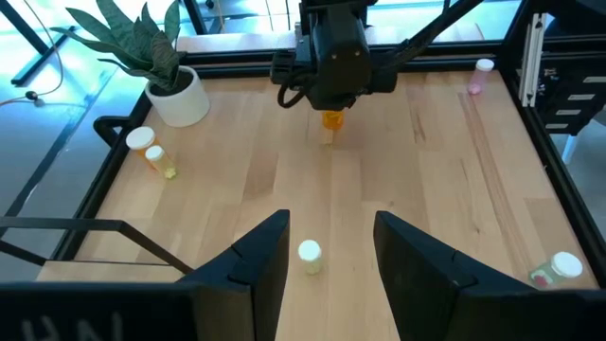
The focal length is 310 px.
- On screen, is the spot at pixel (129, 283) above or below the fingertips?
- Below
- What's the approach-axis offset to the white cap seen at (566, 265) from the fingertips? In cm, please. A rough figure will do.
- About 18 centimetres
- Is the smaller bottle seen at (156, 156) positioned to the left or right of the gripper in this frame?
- Left
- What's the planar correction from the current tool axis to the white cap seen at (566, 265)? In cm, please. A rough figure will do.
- 27 centimetres to the right and 15 centimetres down
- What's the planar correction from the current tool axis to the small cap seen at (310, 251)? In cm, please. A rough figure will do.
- 1 centimetre to the left and 16 centimetres down
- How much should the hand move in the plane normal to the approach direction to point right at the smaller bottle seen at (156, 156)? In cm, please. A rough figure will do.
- 25 centimetres to the left and 8 centimetres down
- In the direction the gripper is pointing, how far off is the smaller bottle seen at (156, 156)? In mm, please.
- About 363 millimetres
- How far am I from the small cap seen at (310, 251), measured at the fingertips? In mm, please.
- About 267 millimetres
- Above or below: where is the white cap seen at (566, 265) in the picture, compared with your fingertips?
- Below
